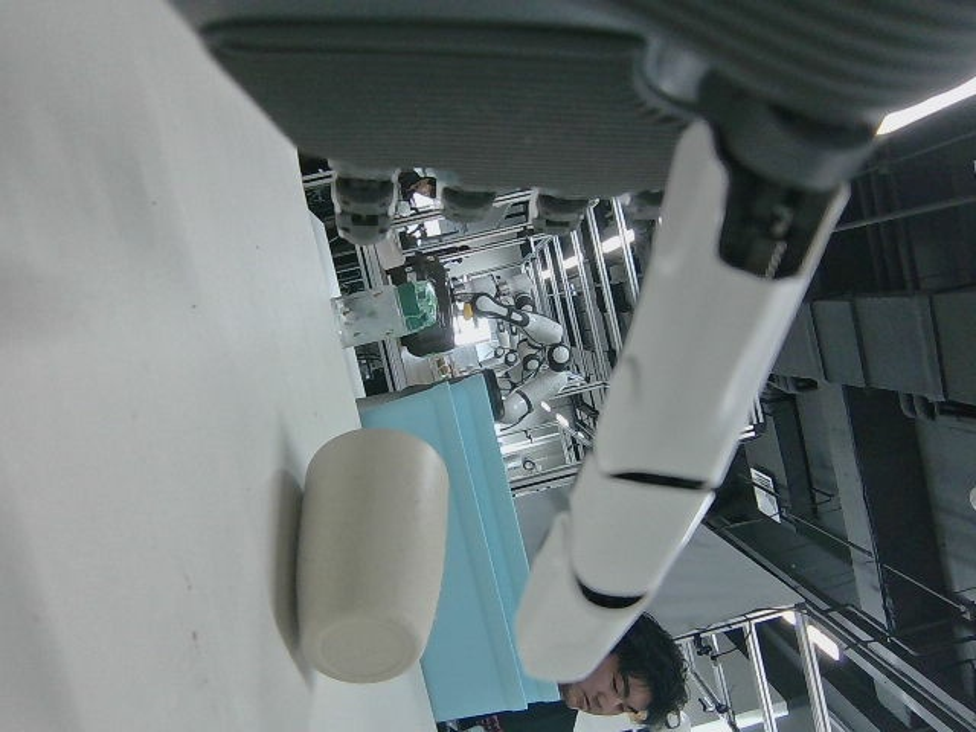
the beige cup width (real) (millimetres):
68
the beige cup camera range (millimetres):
336
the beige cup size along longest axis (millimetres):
121
